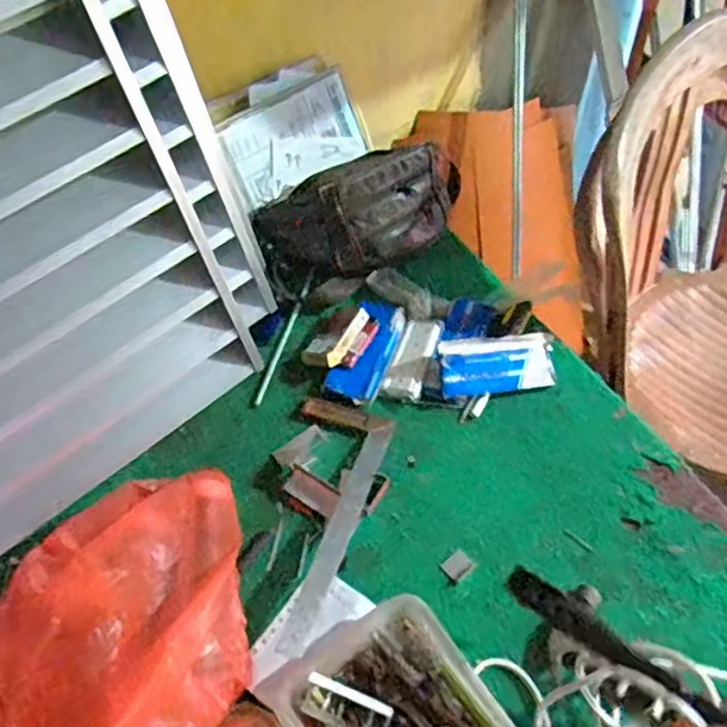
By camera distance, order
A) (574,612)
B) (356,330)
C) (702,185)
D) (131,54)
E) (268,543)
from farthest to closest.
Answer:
(702,185), (356,330), (268,543), (131,54), (574,612)

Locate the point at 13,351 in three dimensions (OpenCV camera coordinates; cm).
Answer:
(-38.0, -1.3, 77.0)

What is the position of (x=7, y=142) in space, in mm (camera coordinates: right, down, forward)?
(-326, -203, 651)

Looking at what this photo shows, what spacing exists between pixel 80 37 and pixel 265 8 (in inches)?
14.90

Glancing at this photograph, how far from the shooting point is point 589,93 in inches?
52.47

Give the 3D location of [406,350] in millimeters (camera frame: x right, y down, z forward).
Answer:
(54, -16, 883)

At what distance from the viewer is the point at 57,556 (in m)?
0.65

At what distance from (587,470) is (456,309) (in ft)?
0.85

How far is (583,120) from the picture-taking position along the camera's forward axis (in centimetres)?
137.8

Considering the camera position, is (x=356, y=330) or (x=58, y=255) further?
(x=356, y=330)

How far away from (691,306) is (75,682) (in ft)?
3.36

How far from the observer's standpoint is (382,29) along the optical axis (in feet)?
3.34

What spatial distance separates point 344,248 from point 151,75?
12.70 inches

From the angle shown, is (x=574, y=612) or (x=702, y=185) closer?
(x=574, y=612)

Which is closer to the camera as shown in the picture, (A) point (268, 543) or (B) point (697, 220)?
(A) point (268, 543)

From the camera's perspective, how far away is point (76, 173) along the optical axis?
67.5cm

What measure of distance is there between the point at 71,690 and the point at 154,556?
0.14 metres

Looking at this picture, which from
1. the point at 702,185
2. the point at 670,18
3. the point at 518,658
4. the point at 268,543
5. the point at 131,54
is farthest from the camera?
the point at 702,185

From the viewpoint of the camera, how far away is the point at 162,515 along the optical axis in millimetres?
728

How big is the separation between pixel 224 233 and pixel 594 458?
0.50 m

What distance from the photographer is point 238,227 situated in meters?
0.81

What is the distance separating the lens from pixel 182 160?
74.7cm

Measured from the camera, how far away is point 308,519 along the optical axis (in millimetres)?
788
